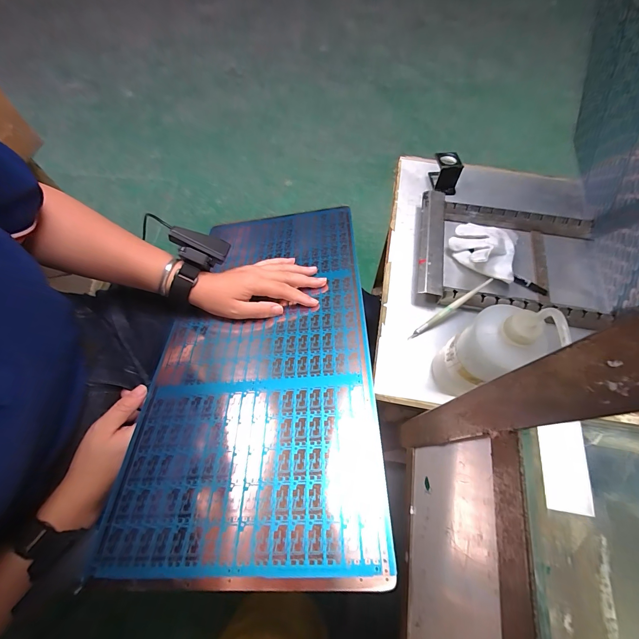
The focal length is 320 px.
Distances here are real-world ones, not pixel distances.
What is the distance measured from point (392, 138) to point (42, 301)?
1.479 metres

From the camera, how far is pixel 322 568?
0.794 ft

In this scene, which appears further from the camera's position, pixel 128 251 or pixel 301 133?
pixel 301 133

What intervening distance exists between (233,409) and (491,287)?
398 mm

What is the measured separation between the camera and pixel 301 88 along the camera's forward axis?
149.9 centimetres

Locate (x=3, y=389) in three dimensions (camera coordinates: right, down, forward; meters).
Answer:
(-0.224, 0.050, 0.225)

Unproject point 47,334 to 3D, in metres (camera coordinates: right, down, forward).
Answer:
(-0.237, 0.013, 0.277)

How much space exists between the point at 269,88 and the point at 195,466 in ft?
5.829

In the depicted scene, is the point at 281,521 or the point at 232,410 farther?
the point at 232,410

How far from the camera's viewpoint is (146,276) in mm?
388

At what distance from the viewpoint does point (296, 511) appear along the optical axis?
0.877ft

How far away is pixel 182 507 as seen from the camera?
0.279 m

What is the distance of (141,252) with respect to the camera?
0.383 metres

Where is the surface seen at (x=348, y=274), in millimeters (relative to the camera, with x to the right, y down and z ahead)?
(39, -61, 431)

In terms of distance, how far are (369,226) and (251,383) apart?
97.1cm

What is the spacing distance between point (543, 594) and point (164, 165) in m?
1.532

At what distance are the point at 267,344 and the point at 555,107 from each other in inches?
62.60

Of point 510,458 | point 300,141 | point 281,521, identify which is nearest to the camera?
point 510,458

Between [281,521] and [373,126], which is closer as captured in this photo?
[281,521]

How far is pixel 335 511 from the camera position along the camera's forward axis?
264mm

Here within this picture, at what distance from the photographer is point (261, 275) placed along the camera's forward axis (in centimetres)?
40.5

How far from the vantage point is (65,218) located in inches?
13.73

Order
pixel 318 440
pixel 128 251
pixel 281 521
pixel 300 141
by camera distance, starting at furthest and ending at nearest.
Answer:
pixel 300 141 → pixel 128 251 → pixel 318 440 → pixel 281 521
